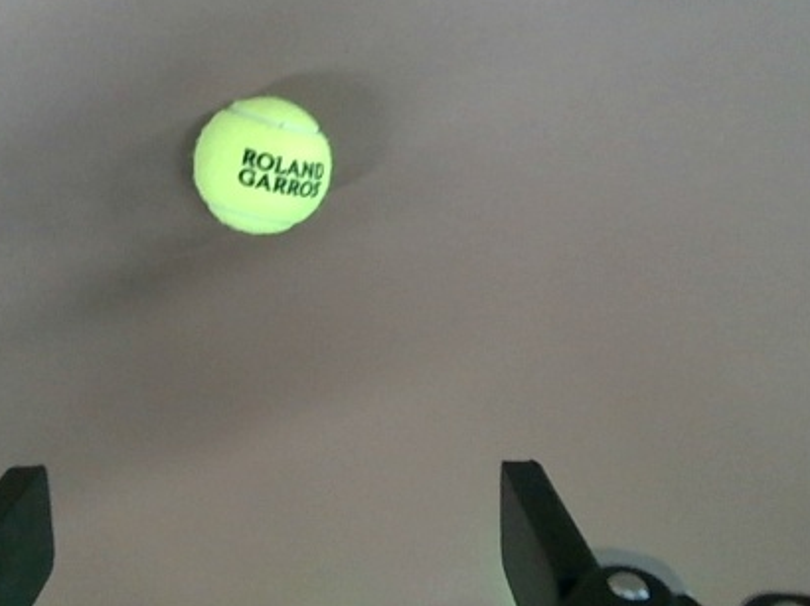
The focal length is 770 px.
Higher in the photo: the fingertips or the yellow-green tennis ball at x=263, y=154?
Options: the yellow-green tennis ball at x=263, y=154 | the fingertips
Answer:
the yellow-green tennis ball at x=263, y=154
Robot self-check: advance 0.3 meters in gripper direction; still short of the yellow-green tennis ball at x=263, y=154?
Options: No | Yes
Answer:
No
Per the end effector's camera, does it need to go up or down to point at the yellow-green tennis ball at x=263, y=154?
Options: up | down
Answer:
up
